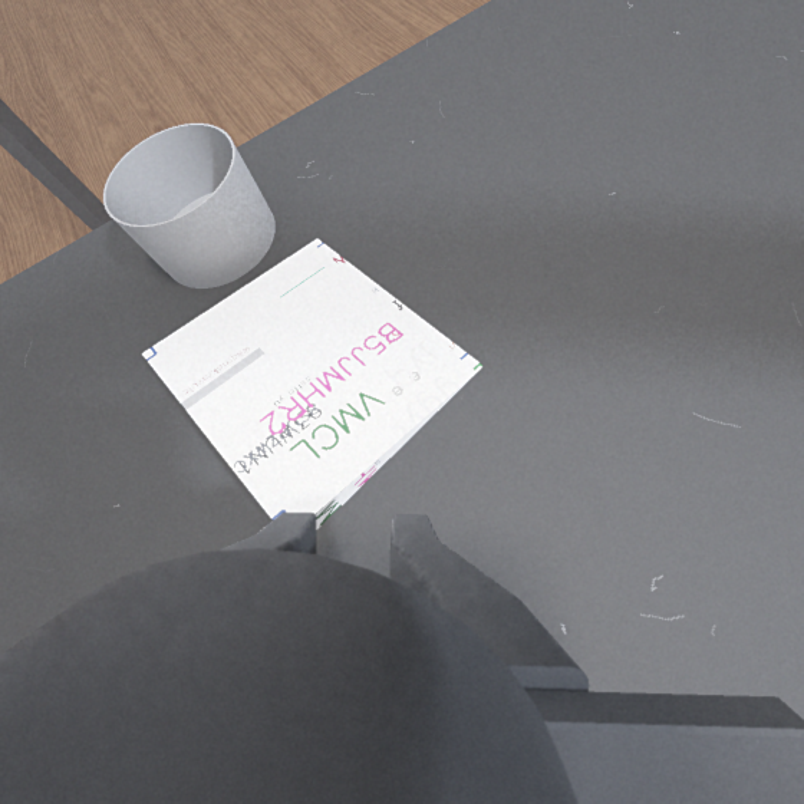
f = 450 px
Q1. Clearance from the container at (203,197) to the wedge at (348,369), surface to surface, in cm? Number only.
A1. 1.4

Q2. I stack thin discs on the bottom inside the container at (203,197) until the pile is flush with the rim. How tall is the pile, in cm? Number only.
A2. 4.1

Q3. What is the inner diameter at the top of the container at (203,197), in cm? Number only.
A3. 6.8

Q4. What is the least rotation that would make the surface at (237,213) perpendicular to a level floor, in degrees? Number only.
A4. 0

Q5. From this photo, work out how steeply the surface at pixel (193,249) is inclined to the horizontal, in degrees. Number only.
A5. 90

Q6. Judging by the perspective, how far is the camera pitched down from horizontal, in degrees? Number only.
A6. 64

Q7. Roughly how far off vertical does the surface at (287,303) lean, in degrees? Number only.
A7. 82

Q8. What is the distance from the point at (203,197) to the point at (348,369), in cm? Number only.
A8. 16.1

